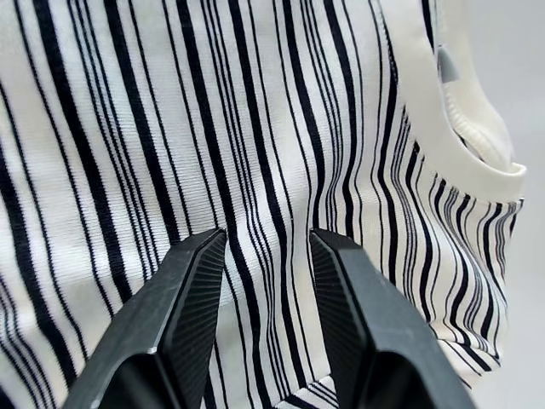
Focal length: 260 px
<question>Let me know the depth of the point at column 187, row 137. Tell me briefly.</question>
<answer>About 0.101m.</answer>
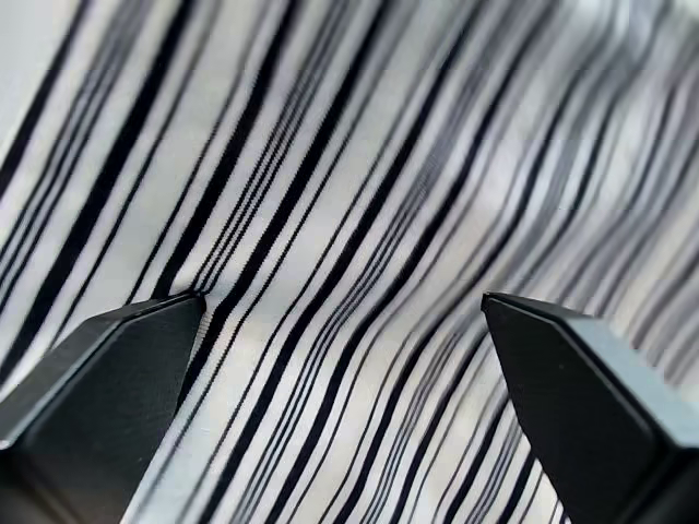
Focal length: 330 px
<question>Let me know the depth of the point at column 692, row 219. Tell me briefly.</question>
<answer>About 0.119m.</answer>
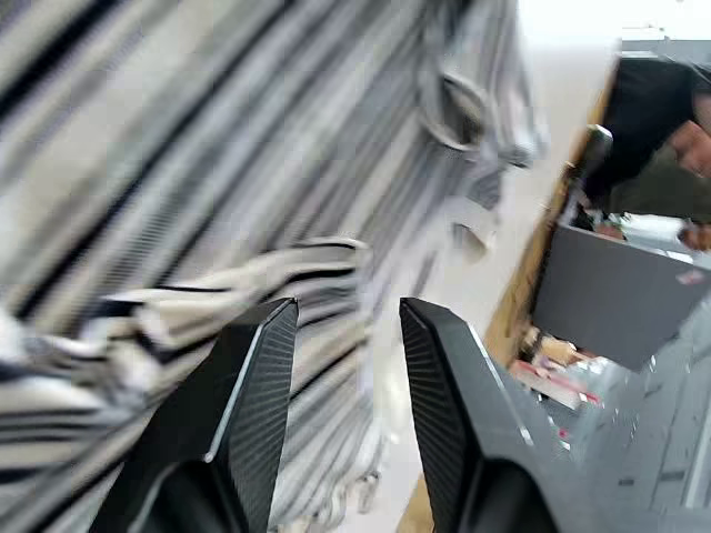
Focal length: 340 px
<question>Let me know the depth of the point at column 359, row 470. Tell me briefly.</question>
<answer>About 0.191m.</answer>
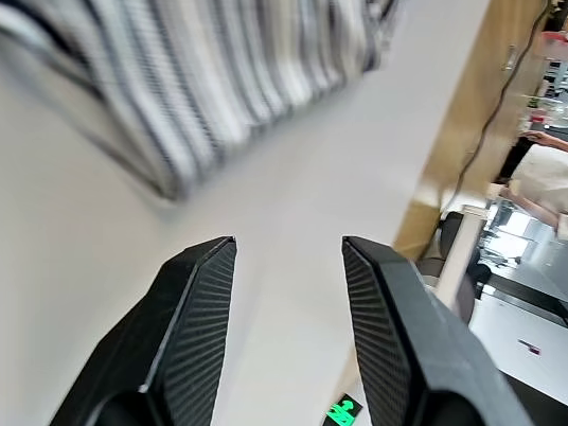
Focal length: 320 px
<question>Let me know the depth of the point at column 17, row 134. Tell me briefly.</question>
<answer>About 0.072m.</answer>
